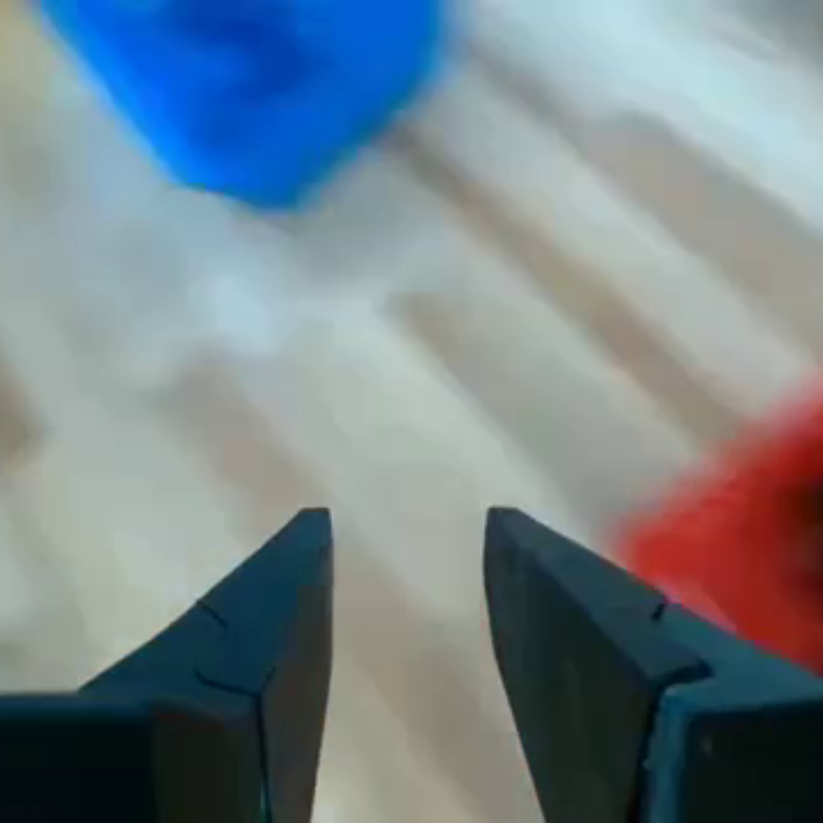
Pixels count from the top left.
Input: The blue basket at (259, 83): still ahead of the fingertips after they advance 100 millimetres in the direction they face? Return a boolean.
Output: true
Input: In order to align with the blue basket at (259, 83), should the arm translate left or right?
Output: left
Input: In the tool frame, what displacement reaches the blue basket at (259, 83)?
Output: 47 millimetres to the left, then 75 millimetres up, then 235 millimetres forward
